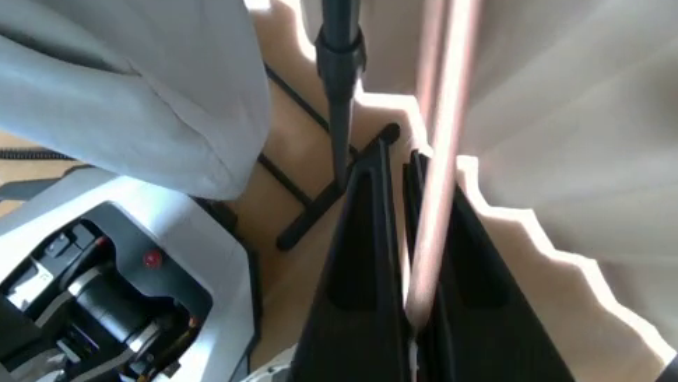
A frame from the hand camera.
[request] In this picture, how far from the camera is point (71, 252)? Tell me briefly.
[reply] Somewhere near 78.9 centimeters.
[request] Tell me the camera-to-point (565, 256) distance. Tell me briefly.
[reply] Roughly 100.3 centimeters from the viewpoint.
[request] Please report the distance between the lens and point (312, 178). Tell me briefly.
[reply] The camera is 103.3 centimeters from point (312, 178).
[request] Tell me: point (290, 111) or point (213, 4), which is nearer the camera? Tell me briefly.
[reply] Point (213, 4) sits closer.
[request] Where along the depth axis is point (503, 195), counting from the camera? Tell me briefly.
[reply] I'd estimate 101.1 centimeters.
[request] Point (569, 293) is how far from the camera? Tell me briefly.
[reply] I'd estimate 99.7 centimeters.
